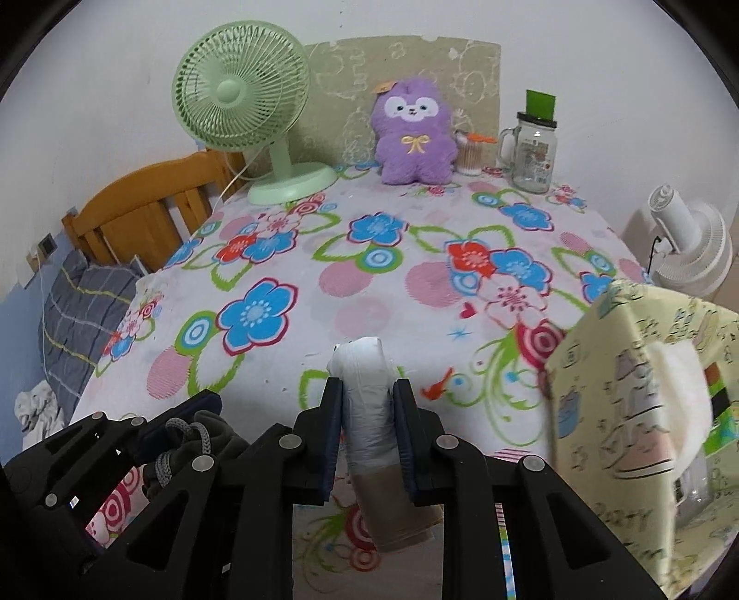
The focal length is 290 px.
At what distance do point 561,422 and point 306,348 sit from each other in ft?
0.636

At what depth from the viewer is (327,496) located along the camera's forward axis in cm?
6.8

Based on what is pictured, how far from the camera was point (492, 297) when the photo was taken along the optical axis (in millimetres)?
242

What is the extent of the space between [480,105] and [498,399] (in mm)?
549

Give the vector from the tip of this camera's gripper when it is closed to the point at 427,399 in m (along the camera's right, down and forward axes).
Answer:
(0.039, 0.020, 0.055)

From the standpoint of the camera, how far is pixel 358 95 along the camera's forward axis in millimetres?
435

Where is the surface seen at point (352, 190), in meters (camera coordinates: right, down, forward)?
(-0.025, -0.207, 0.436)

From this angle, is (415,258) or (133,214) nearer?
(415,258)

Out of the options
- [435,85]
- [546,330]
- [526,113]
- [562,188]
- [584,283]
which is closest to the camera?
[546,330]

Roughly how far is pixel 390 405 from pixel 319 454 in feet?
0.150

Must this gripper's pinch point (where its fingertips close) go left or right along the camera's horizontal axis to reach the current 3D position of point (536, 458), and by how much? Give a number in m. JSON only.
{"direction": "right", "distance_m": 0.050}

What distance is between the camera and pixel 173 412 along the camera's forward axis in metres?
0.104

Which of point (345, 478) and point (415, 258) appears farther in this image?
point (415, 258)

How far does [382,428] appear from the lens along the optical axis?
0.109 meters

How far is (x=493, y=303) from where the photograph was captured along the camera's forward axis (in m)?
0.237

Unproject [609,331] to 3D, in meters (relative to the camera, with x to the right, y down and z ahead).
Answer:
(0.118, 0.007, 0.102)

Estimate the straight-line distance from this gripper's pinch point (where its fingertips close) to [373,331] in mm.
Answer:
103

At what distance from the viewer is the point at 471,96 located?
40.5 cm

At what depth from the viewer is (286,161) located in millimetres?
444

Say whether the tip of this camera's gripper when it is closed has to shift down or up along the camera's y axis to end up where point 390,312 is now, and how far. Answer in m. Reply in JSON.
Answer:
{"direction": "up", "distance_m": 0.040}

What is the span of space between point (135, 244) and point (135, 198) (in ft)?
0.599

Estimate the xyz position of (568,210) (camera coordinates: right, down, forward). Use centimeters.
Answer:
(33.4, -17.6, 36.2)

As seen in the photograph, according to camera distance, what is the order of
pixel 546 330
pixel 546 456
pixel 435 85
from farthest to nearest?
pixel 435 85 > pixel 546 330 > pixel 546 456

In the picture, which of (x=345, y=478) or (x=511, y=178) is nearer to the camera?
(x=345, y=478)

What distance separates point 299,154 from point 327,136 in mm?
75

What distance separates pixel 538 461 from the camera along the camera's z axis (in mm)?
65

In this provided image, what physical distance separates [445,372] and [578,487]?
12.3 centimetres
